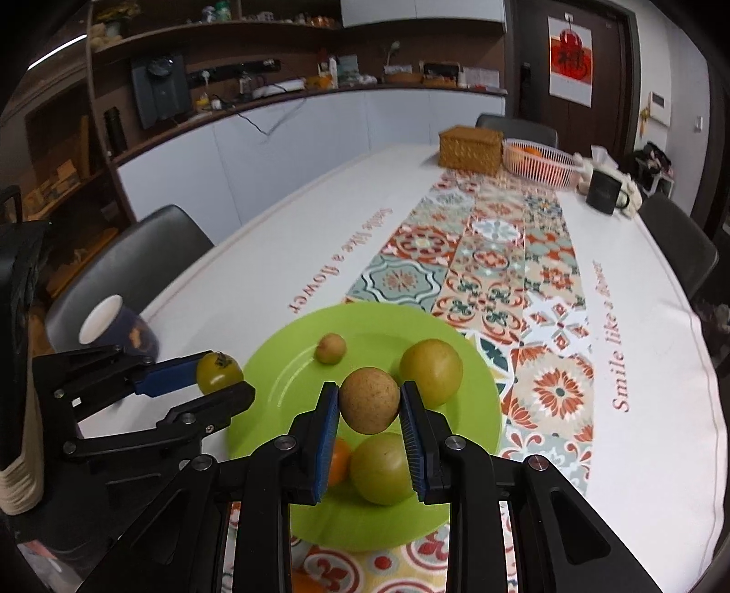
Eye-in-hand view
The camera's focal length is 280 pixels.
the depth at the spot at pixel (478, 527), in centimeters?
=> 4.6 cm
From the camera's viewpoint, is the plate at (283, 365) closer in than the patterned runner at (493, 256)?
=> yes
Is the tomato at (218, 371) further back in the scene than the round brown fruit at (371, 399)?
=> yes
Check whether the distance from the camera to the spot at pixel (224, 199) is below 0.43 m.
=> no
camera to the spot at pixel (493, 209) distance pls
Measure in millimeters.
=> 456 mm
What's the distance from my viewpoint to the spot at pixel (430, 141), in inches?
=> 59.0 in
